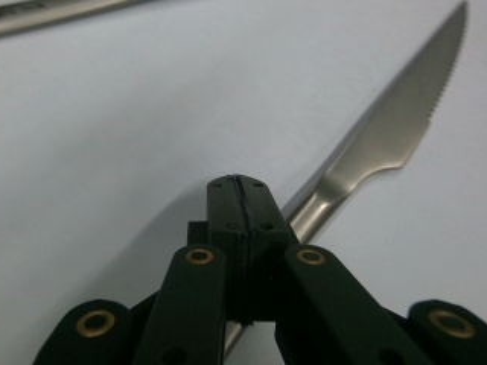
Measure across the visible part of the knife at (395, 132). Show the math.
True span ≈ 2.3 cm
Edge pixels: (367, 109), (415, 149)
Span in the image = √((415 − 367)² + (149 − 109)²) = 62 px
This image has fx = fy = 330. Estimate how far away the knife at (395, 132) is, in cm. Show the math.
Depth = focal length × true span / span in the image = 330 × 2.3 / 62 = 12.2 cm
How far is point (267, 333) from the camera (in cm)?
8.5
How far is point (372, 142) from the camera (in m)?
0.124
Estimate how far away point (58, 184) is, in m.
0.112
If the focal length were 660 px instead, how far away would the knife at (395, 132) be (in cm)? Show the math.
Depth = focal length × true span / span in the image = 660 × 2.3 / 62 = 24.5 cm
